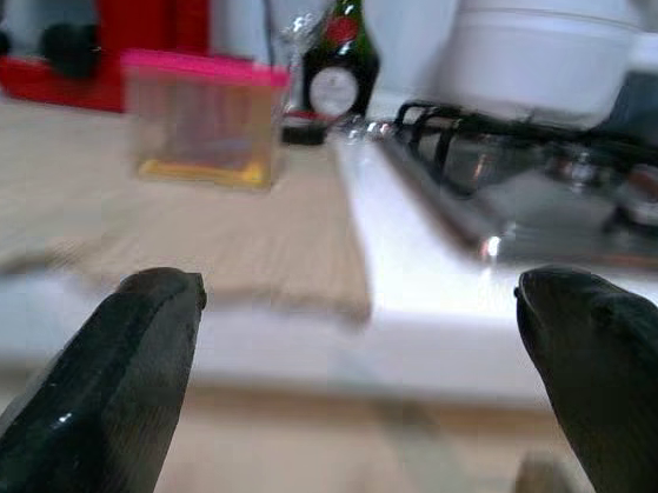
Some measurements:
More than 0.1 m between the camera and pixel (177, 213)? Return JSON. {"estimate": true}
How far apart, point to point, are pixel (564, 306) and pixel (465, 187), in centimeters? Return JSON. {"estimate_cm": 21.6}
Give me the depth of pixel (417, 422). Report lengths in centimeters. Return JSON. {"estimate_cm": 19.9}
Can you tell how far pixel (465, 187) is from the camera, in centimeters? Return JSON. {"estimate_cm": 29.1}
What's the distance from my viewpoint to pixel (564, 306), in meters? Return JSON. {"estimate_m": 0.085}
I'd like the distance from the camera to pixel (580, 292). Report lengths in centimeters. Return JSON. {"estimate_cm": 8.1}
